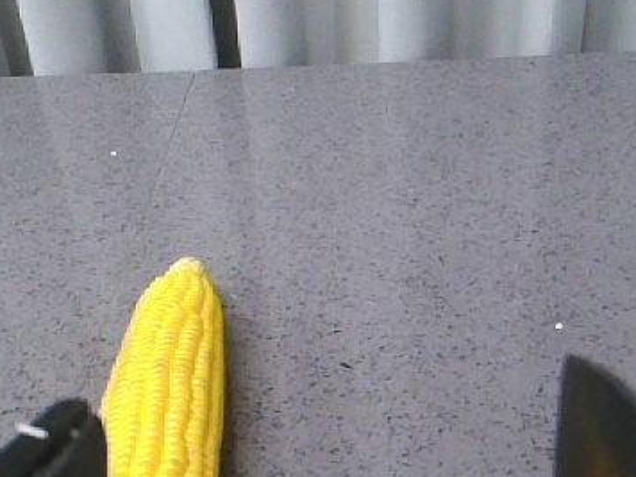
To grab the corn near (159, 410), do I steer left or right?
The corn near (159, 410)? left.
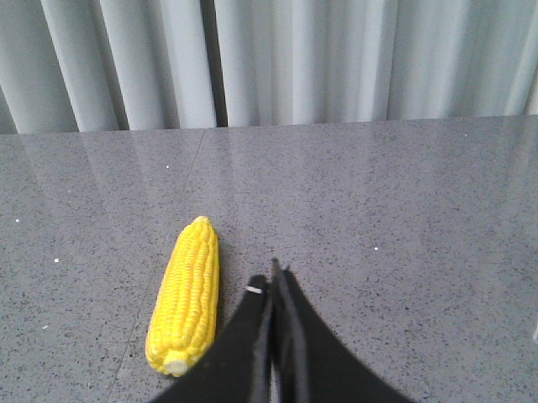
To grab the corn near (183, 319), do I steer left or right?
The corn near (183, 319)? left.
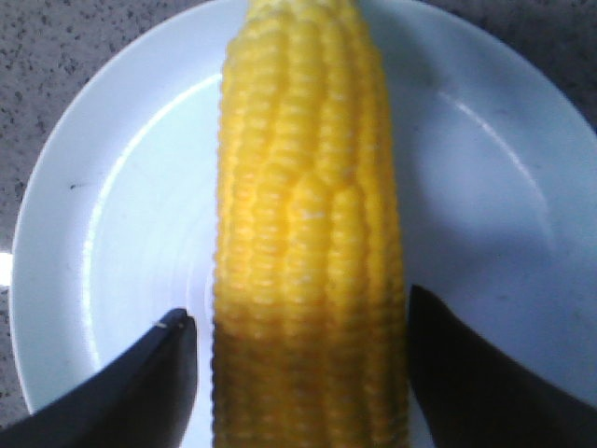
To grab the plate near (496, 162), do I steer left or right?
The plate near (496, 162)? right.
